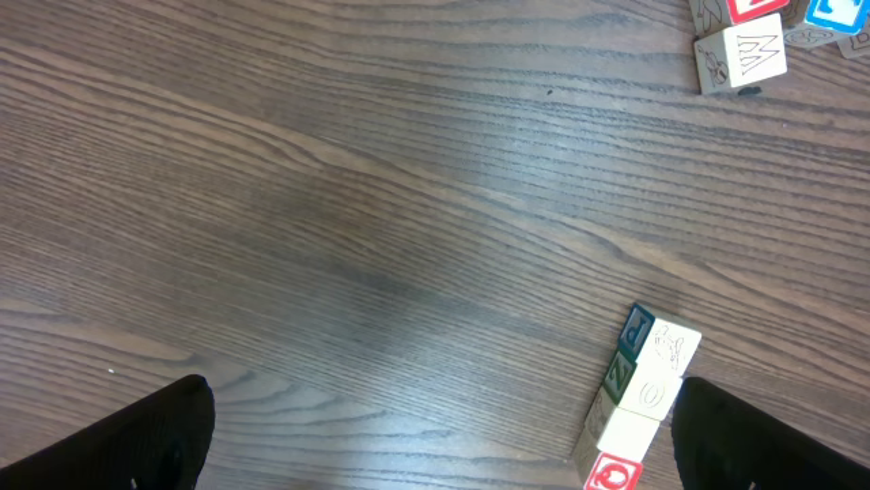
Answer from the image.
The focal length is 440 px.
* **fingertips to the pale block at (x=741, y=53) along approach axis:** 0.178 m.
* **the pale block at (x=741, y=53) lateral side:** Right.
